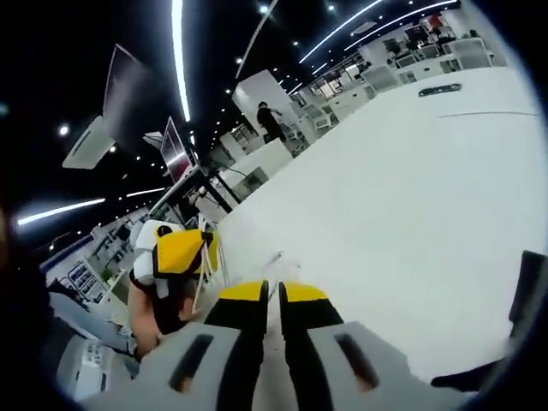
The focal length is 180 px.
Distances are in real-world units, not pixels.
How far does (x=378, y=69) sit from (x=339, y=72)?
3.937m

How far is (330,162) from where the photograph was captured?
0.332m

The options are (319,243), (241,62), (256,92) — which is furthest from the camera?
(256,92)

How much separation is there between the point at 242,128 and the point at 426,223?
5.255 meters

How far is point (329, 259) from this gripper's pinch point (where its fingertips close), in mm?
41

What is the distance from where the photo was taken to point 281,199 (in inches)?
13.31

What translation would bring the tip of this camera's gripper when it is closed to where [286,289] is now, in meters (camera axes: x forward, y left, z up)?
(-0.029, 0.003, 0.004)

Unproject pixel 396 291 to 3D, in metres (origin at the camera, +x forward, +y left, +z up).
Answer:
(0.082, -0.076, -0.054)

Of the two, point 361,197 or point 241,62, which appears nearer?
point 361,197

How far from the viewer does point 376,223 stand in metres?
0.141

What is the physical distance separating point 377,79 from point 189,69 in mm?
3129

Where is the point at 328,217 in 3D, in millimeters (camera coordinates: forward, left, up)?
(197, -62, -15)

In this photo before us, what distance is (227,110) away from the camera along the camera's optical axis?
481.4cm

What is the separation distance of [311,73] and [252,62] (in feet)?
6.591

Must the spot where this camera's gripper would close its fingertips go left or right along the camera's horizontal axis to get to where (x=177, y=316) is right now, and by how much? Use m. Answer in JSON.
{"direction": "left", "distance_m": 0.112}

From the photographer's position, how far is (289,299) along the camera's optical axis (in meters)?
0.085

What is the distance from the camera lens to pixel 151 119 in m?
2.947

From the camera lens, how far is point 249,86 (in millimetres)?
3938

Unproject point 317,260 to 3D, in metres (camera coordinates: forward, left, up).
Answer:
(0.154, -0.039, -0.051)

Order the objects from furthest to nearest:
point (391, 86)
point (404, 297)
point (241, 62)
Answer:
point (241, 62) > point (391, 86) > point (404, 297)

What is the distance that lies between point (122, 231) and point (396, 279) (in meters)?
5.646

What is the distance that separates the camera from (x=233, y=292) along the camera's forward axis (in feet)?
0.308

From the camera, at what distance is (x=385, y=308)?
3.09 inches

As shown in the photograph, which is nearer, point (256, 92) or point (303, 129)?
point (303, 129)

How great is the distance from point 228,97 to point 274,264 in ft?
18.006

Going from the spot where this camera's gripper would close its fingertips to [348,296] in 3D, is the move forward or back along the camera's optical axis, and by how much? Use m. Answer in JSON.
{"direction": "back", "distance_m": 0.024}
